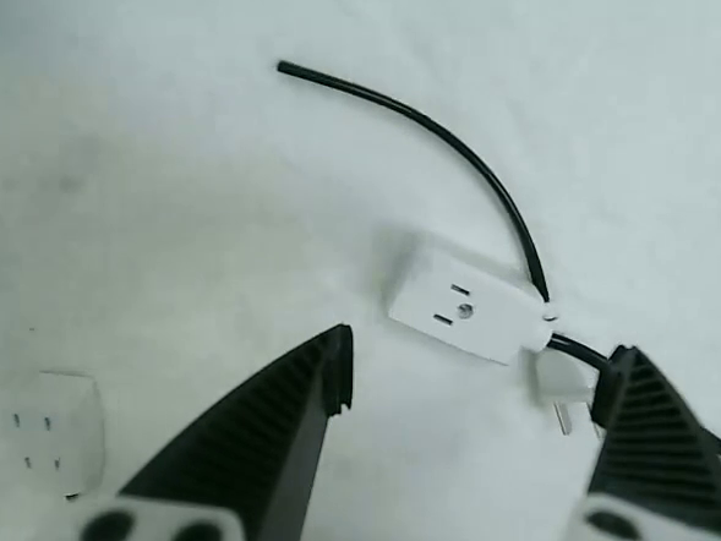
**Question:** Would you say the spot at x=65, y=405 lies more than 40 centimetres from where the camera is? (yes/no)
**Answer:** no

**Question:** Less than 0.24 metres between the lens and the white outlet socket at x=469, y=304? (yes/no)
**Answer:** yes

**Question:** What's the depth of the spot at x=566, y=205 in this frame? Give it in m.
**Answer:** Depth: 0.19 metres.

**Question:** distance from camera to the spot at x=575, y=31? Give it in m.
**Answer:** Depth: 0.17 metres.

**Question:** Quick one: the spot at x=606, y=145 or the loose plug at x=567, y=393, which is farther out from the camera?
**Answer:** The loose plug at x=567, y=393 sits farther back.

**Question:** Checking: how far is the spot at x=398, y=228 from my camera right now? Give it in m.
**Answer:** About 0.20 metres.

